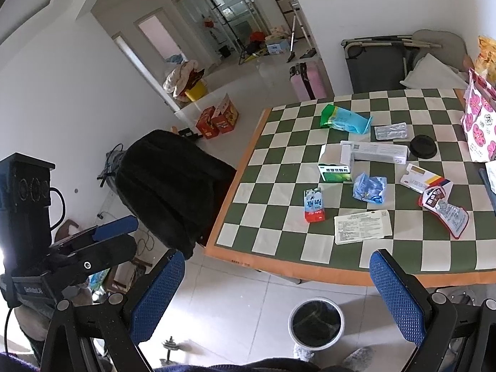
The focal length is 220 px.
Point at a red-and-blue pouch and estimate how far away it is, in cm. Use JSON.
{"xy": [313, 204], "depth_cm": 57.1}
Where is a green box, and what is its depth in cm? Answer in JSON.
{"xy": [334, 168], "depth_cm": 56.6}
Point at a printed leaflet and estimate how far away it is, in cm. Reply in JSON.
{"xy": [362, 226], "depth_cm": 50.1}
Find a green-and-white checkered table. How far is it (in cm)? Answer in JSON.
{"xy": [271, 230], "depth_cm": 61.4}
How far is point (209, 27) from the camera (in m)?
4.053
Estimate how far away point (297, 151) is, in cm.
74.7
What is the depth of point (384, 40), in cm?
100.1
